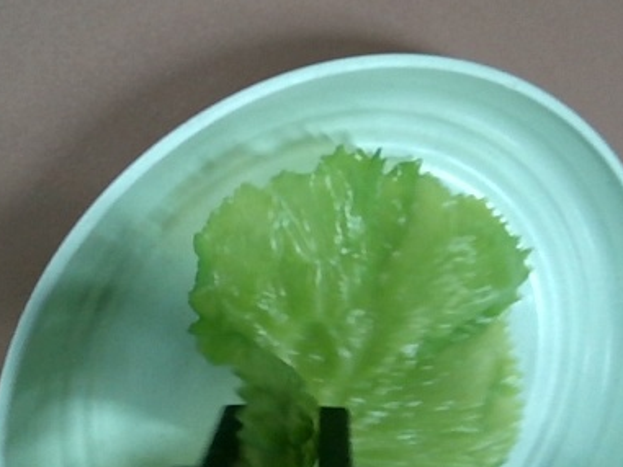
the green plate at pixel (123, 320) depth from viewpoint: 16 centimeters.
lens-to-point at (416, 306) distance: 16 centimeters.
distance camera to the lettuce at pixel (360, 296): 16 centimeters.
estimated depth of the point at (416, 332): 16 centimeters.
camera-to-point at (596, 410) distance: 21 centimeters.
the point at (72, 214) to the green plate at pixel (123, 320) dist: 3 centimeters.
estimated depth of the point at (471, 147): 18 centimeters.
